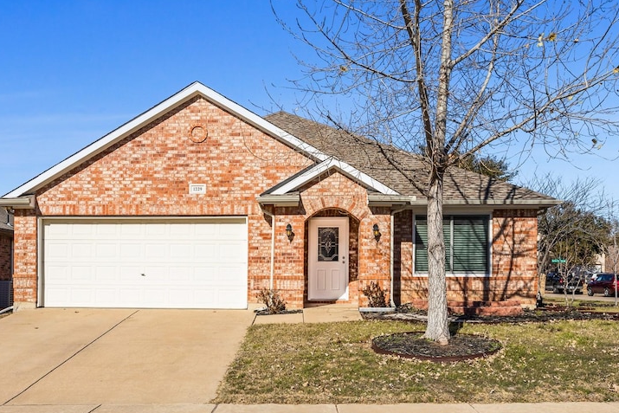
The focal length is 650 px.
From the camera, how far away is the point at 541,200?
1643 cm

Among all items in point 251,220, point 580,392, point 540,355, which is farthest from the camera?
point 251,220

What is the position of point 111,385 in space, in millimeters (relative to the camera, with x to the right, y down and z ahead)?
(-3009, 2720, 9807)

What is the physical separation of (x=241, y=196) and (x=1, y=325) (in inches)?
241

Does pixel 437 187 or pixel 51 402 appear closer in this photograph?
pixel 51 402

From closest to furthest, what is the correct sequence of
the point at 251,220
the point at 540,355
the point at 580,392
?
the point at 580,392, the point at 540,355, the point at 251,220

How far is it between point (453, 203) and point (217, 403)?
30.7 feet

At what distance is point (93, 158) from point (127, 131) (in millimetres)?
1130

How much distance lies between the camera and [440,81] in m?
10.6

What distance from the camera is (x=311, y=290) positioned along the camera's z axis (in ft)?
54.4

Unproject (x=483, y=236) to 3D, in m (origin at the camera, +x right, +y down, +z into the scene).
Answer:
(4.53, 0.79, 16.83)

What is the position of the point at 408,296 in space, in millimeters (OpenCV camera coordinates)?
(2517, 2297, 16493)

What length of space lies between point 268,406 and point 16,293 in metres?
10.3

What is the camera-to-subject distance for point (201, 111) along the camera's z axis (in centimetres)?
1641

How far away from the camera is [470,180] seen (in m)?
17.8

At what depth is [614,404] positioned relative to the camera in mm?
8321

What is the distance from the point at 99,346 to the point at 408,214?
27.0 ft

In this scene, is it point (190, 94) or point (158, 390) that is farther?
point (190, 94)

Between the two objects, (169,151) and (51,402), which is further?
(169,151)

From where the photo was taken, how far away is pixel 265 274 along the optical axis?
51.4 ft

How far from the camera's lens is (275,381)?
9.46m

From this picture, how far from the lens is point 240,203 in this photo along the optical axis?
16.1 meters

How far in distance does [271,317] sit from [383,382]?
570 centimetres
